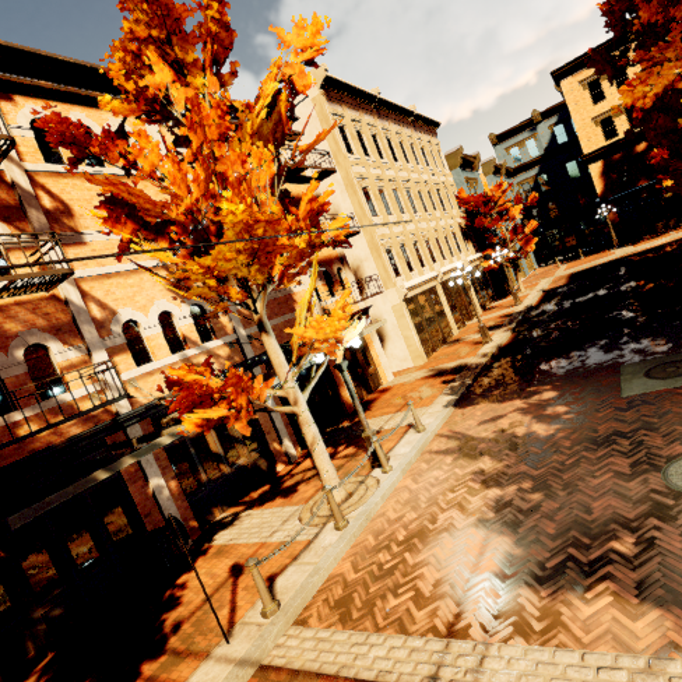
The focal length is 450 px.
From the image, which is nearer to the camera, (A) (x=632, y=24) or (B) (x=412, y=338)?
(A) (x=632, y=24)

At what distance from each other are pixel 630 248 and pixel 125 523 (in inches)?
1361

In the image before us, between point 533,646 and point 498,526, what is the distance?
2230mm

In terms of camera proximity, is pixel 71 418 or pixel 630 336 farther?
pixel 630 336

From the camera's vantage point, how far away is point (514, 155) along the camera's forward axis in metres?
47.5

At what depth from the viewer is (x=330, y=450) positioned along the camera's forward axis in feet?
44.1

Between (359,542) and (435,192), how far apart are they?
24363 millimetres

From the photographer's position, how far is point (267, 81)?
944 centimetres

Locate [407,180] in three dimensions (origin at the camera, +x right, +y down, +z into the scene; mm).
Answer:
(3809, -9031, 24695)

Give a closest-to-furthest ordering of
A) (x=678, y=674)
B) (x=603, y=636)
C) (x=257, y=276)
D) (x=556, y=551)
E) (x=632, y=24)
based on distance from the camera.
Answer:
(x=678, y=674) < (x=603, y=636) < (x=556, y=551) < (x=257, y=276) < (x=632, y=24)

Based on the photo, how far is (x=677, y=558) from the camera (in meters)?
4.74

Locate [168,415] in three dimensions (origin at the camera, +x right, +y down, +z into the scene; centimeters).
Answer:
(-421, 183, 1159)

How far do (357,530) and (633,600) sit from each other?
15.4 ft

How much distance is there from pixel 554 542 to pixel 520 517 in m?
0.84

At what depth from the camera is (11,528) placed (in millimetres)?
6131

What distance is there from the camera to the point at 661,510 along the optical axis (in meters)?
5.50

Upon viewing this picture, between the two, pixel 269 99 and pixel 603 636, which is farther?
pixel 269 99

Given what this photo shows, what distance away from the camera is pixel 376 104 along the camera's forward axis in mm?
23362

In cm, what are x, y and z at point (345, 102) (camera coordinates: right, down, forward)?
(30, -1140, 2112)

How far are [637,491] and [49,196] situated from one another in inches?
505

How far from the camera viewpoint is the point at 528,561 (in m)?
5.72

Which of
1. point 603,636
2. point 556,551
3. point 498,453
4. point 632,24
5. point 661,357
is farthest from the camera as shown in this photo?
point 632,24

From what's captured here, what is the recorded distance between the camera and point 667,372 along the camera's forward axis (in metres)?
9.21
